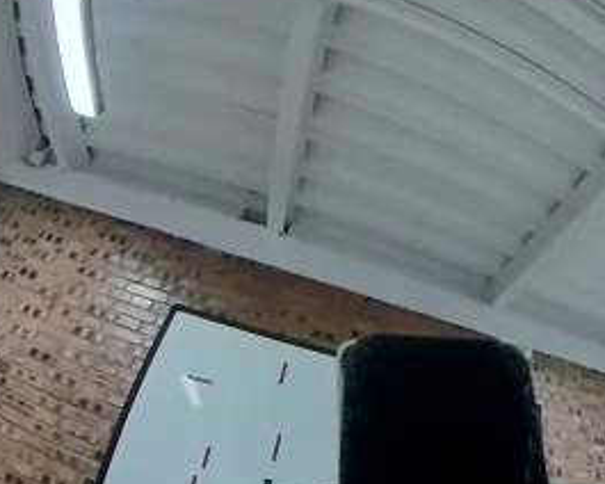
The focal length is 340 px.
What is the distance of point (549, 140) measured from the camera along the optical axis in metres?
1.432

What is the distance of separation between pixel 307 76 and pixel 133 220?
1.323 meters

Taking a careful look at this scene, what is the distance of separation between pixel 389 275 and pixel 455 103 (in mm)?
1079

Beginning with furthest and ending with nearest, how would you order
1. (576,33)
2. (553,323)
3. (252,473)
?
(553,323), (576,33), (252,473)

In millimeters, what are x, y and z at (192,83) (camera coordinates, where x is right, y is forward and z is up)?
(-615, 1953, 849)

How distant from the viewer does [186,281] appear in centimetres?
194.0

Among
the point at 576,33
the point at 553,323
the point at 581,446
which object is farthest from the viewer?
the point at 553,323

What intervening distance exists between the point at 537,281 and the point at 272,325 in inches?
70.99

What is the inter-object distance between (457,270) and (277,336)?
1705 millimetres

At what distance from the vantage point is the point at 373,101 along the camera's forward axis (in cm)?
169.6

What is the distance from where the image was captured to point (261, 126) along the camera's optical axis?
6.601 ft

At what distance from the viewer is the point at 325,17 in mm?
1397

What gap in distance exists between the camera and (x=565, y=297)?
2019 millimetres

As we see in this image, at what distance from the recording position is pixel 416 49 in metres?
1.455

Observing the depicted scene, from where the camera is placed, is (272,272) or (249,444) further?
(272,272)

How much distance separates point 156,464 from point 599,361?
280.7 cm

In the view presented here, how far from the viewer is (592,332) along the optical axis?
202.7cm

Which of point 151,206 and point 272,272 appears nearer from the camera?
point 272,272

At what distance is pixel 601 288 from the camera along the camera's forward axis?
182.8 centimetres

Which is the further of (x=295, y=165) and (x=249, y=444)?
(x=295, y=165)

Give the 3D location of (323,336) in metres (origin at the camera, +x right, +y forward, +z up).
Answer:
(0.091, 1.779, -0.485)

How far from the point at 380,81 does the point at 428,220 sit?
86.4 centimetres

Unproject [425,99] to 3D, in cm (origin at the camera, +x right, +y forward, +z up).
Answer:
(53.9, 158.7, 70.7)
